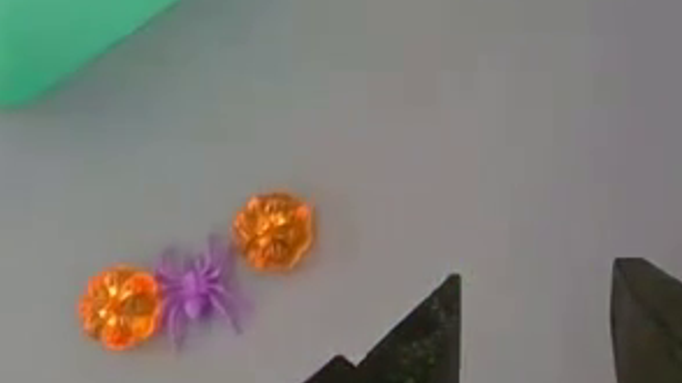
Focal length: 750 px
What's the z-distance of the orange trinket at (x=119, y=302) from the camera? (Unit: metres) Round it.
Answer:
Roughly 0.22 m.
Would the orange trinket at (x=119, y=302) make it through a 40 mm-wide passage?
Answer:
Yes.
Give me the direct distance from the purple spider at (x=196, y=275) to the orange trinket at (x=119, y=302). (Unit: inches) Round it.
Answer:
Roughly 1 in.
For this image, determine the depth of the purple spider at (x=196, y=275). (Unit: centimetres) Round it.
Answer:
Roughly 22 cm.
